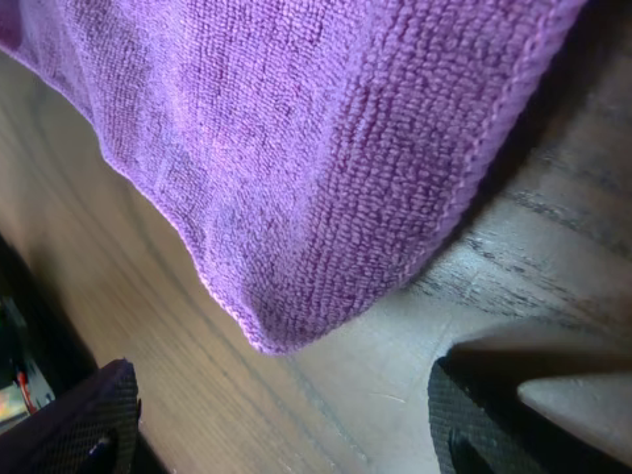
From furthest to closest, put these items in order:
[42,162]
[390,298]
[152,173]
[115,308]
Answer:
[42,162]
[115,308]
[152,173]
[390,298]

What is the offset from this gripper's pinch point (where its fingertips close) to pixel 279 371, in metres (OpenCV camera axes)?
(-0.003, 0.009, 0.044)

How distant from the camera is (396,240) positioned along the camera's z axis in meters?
0.09

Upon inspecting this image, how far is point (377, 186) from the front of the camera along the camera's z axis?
0.08 meters

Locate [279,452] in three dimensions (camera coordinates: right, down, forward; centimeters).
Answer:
(-1.3, 7.6, 15.0)

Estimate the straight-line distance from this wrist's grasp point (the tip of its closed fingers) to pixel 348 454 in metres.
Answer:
0.05

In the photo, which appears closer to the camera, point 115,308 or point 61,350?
point 115,308

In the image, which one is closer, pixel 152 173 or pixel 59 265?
pixel 152 173

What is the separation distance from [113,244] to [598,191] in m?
0.20

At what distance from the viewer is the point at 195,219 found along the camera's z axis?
13.6cm

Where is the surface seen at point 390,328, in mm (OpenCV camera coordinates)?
(18, 22, 104)

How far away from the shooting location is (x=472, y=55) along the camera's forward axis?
6.6cm

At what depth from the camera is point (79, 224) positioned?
23.2 cm

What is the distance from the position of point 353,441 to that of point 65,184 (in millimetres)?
210

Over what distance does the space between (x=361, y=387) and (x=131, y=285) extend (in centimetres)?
13.7

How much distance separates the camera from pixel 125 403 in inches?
3.36

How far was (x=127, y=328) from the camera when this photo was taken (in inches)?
8.71

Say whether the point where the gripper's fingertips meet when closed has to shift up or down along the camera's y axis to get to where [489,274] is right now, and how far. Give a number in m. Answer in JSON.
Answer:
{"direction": "up", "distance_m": 0.027}

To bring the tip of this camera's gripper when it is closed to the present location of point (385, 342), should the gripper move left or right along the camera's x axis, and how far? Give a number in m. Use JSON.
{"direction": "right", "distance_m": 0.025}

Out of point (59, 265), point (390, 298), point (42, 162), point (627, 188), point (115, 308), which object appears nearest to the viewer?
point (627, 188)

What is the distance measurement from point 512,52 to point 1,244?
46.6cm

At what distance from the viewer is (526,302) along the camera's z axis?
81 millimetres

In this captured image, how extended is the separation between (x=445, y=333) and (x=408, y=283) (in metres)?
0.01

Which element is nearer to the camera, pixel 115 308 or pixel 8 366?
pixel 115 308

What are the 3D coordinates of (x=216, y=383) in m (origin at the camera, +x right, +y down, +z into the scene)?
(-0.040, 0.059, 0.170)

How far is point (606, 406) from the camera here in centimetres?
7.7

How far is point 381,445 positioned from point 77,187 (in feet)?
0.65
